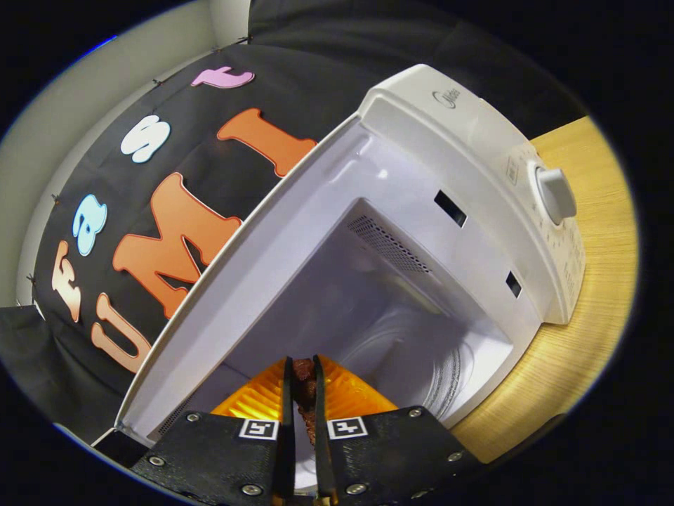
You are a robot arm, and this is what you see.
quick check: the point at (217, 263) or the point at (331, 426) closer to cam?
point at (331, 426)

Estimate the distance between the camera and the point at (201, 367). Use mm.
79

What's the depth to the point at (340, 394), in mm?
88

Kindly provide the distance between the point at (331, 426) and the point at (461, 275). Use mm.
100

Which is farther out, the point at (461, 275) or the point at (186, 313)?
point at (461, 275)

